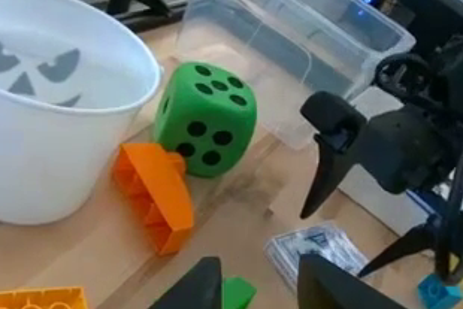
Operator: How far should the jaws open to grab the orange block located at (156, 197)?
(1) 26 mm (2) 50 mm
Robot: 2
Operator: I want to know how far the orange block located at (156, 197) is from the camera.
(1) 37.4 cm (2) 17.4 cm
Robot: 1
